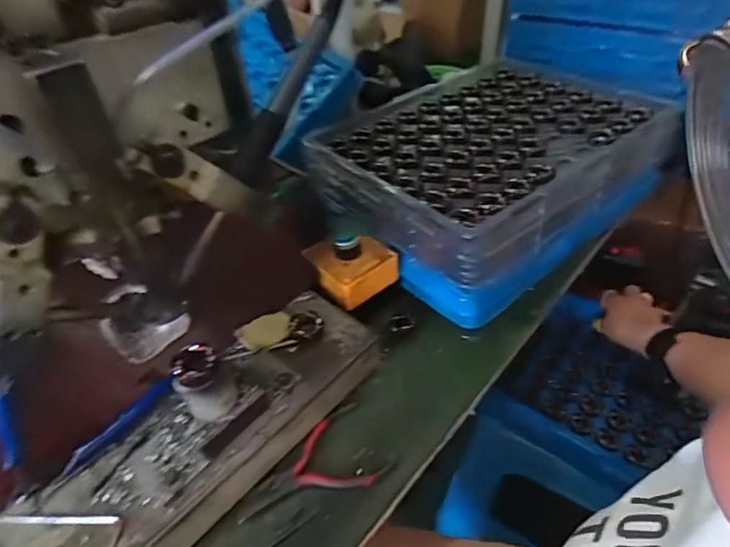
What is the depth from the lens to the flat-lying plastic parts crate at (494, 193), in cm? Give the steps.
Edges: (412, 294), (661, 100)
Actual span parallel to the image plane ≈ 38.5 cm
Apparent span = √((661 - 412)² + (294 - 100)²) = 316 px
Focal length ≈ 460 px
Distance = focal length × actual span / apparent span = 460 × 38.5 / 316 = 56.0 cm
